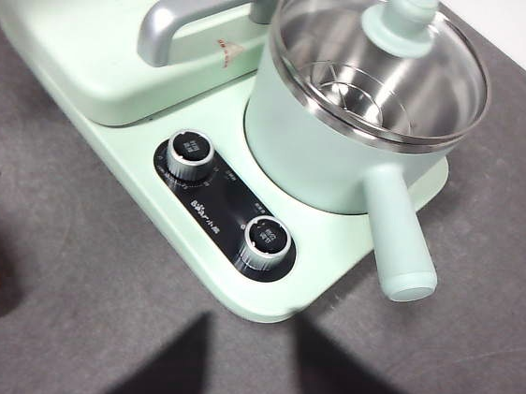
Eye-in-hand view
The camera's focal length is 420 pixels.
narrower than 80 millimetres, the knob at <191, 152>? (yes/no)
Yes
Work out how far the knob at <191, 152> is from the camera's viewpoint. In millimeters, please.
It's 301 millimetres away.
